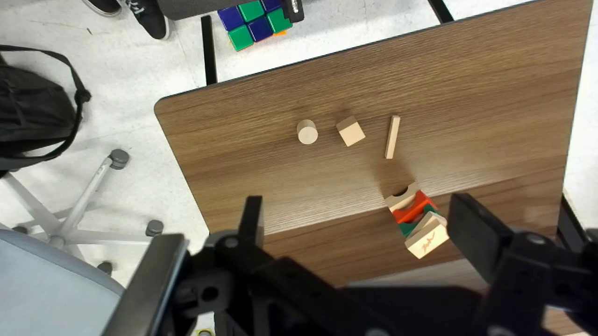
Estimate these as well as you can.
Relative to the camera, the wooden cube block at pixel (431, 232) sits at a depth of 49.9 cm.
